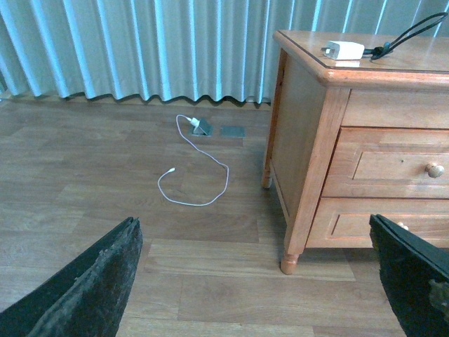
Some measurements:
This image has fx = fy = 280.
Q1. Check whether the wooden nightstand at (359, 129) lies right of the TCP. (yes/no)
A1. Yes.

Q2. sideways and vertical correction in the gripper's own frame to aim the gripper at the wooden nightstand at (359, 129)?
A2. Right by 8.7 in; down by 4.1 in.

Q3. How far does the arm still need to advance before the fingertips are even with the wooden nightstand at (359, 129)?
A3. Around 14.4 in.

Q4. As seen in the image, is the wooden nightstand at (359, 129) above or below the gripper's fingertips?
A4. Above.

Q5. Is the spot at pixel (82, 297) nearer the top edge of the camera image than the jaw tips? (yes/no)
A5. No.

